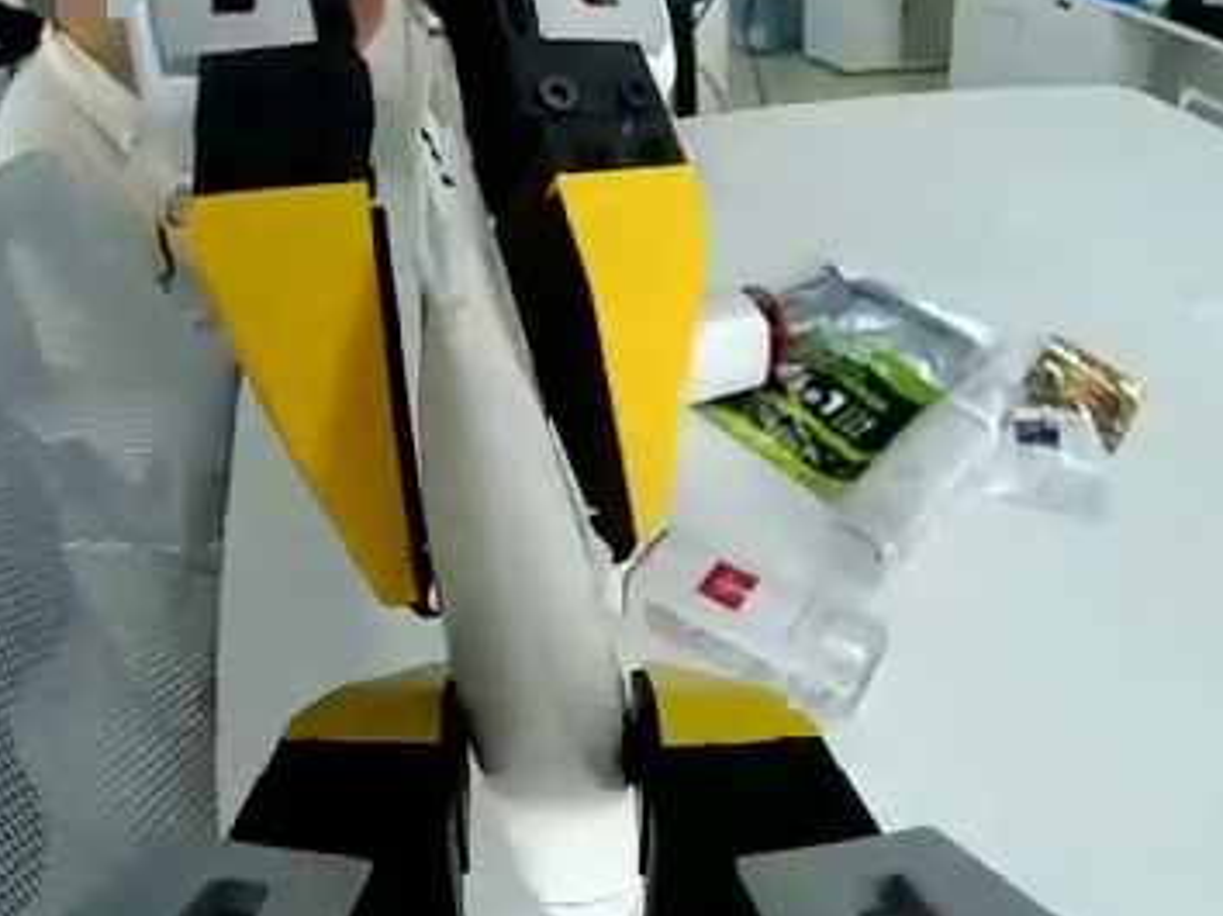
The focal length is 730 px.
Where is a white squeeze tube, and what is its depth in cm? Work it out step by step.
Position in the image: (533, 634)
Opposite edges: (429, 538), (582, 513)
Size in pixels = √((582 - 429)² + (538 - 513)²) = 155 px
Real size ≈ 1.9 cm
Depth = focal length · real size / size in pixels = 730 · 1.9 / 155 = 8.9 cm
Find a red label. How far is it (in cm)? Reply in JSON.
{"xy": [730, 589], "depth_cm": 21.2}
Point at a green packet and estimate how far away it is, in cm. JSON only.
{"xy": [868, 357], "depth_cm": 33.9}
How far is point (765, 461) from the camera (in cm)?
29.7
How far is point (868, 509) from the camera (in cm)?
23.4
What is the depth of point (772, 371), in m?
0.329
